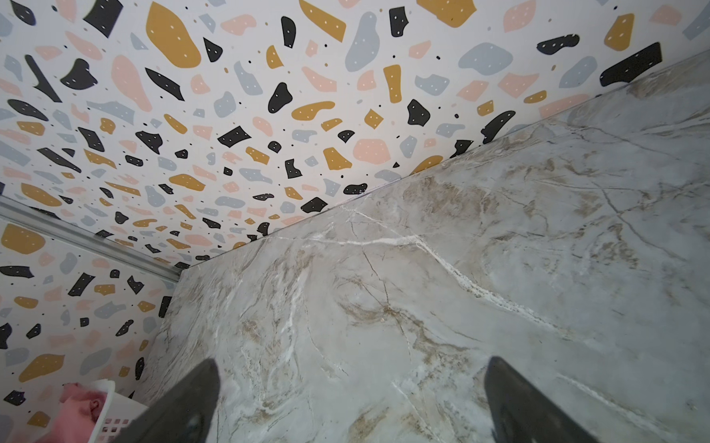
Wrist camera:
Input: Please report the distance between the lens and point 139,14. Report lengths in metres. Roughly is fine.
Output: roughly 0.30 metres
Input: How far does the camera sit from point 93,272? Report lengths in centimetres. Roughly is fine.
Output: roughly 65 centimetres
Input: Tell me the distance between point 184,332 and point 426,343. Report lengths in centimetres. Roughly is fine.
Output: roughly 56 centimetres
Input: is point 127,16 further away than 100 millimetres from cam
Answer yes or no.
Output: yes
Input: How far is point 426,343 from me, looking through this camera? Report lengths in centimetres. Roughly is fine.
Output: roughly 31 centimetres
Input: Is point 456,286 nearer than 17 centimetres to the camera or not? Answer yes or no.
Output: no
